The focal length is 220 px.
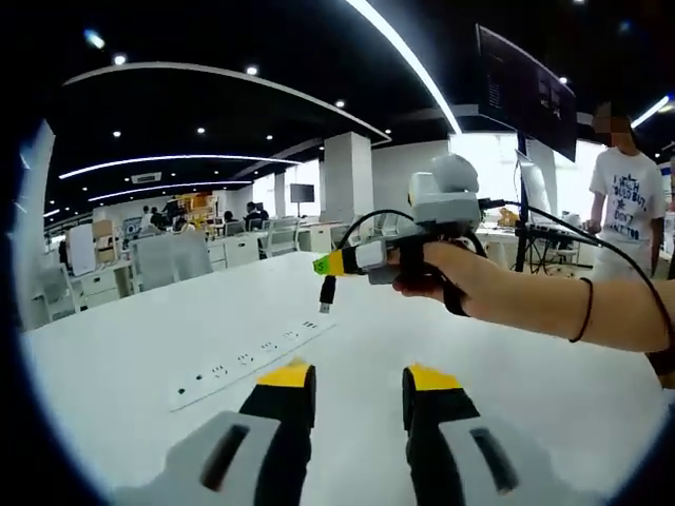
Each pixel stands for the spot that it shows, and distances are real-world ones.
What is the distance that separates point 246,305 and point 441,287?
0.394 m

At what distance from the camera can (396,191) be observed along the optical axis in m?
4.923

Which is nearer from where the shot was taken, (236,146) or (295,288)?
(295,288)

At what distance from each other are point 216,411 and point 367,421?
0.505 feet

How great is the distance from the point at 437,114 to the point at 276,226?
3447 mm

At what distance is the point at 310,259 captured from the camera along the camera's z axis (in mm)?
885

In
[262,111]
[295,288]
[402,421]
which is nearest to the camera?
[402,421]

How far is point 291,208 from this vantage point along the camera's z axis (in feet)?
18.647

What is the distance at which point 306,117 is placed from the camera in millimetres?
3404

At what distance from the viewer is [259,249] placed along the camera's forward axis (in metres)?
2.483

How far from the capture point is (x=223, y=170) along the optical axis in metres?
5.137

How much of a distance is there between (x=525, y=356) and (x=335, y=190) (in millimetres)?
4258

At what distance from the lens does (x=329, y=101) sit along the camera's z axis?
9.508 feet

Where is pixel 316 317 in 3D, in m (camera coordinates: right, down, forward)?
(-0.067, 0.102, 0.379)

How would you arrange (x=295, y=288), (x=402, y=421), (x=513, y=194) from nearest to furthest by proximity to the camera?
(x=402, y=421), (x=295, y=288), (x=513, y=194)

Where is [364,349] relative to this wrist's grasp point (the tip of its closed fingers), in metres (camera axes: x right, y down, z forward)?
(0.015, 0.070, 0.158)

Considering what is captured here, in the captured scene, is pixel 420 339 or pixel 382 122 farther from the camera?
pixel 382 122

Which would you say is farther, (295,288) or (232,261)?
(232,261)

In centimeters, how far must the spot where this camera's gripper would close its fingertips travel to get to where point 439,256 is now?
10.7

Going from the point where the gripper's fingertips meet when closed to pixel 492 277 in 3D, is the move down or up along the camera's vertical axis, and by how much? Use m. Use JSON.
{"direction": "up", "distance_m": 0.036}

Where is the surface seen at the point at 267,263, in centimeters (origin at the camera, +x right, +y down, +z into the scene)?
(-35.6, 1.3, 85.3)

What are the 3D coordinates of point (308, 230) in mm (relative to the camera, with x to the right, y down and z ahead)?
(-600, -380, 2805)

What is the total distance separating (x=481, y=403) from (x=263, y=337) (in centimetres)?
30.8

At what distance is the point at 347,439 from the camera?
0.471 ft

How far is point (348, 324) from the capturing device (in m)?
0.356

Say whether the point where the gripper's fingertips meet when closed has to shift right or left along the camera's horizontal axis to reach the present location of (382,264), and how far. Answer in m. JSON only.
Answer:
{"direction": "right", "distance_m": 0.027}

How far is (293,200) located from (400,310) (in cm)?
380.1
